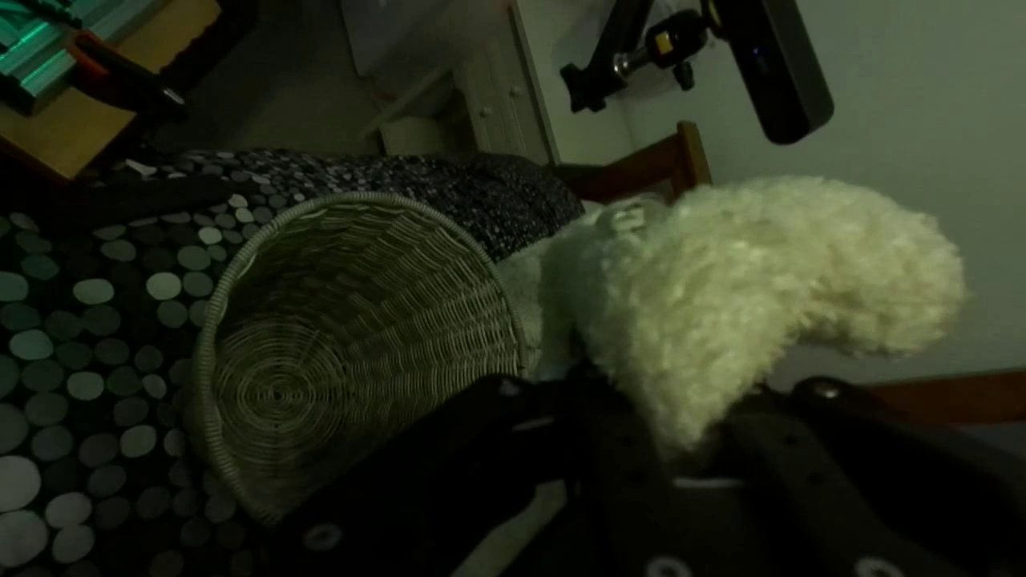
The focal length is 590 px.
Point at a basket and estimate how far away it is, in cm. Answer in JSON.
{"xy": [361, 323], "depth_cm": 68.3}
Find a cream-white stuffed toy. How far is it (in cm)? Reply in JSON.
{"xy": [781, 261], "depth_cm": 12.3}
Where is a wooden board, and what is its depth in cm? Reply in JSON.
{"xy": [54, 139], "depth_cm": 55.1}
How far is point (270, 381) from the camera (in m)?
0.678
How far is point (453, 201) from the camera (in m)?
0.963
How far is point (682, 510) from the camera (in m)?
0.081
